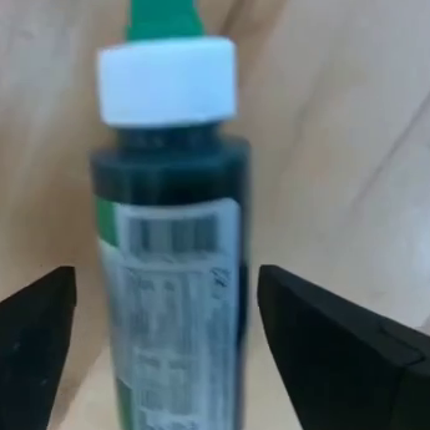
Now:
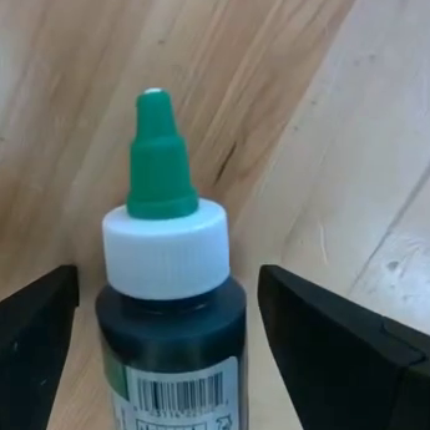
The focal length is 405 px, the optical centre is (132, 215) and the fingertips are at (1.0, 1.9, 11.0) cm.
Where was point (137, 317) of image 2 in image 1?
[131, 155]
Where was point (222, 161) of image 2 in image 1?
[231, 12]
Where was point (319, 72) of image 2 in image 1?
out of view
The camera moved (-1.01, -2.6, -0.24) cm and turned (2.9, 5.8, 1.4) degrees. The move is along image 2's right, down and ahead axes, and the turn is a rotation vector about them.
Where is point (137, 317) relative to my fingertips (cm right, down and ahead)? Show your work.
In image 1: (131, 155)
Lens distortion: small
With the camera's turn undone = (131, 155) rotated by (-2.9, -5.8, -1.4) degrees = (89, 176)
Disparity in y = 176 - 317 = -141 px
Pixels from centre = 176 - 215 = -39 px
Depth = (focal length * move down - pixels from centre * move ahead) / disparity = (405 * (-2.6) - (-39) * (-0.24)) / (-141) = (-1053 - 9.36) / (-141) = -1062.36 / (-141) = 7.5 cm
Right of the camera = (x - centre x) * depth / focal length = (137 - 132) * 7.5 / 405 = 0.1 cm
Down from the camera = (y - centre y) * depth / focal length = (317 - 215) * 7.5 / 405 = 1.9 cm
From the fingertips = (right, down, depth) - fingertips = (0.1, 1.9, 7.5) - (1.0, 1.9, 11.0) = (-0.9, 0.0, -3.5) cm
Between the fingers? maybe
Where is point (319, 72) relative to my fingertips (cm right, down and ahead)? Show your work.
In image 1: out of view, so can't triangulate
Depth by eye: about 9.5 cm
Right of the camera = (x - centre x) * depth / focal length = (319 - 132) * 9.5 / 405 = 4.4 cm
Down from the camera = (y - centre y) * depth / focal length = (72 - 215) * 9.5 / 405 = -3.4 cm
From the fingertips = (right, down, depth) - fingertips = (4.4, -3.4, 9.5) - (1.0, 1.9, 11.0) = (3.4, -5.3, -1.5) cm
Between the fingers? no
